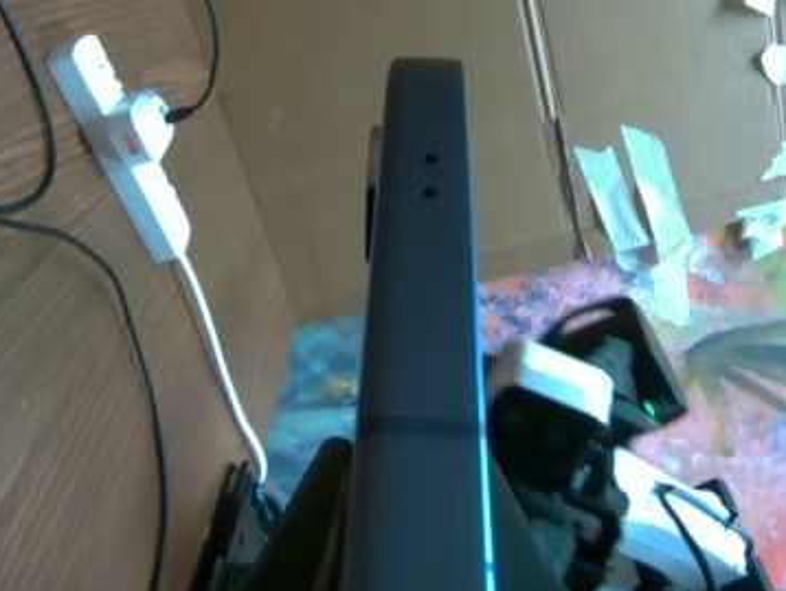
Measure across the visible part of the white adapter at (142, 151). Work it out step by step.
True span ~ 20.3 cm
Endpoints: (82, 38), (188, 236)
Apparent span = sqrt((188 - 82)**2 + (236 - 38)**2) = 225 px
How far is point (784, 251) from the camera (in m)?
1.081
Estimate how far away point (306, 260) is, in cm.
108.8
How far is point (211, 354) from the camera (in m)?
0.732
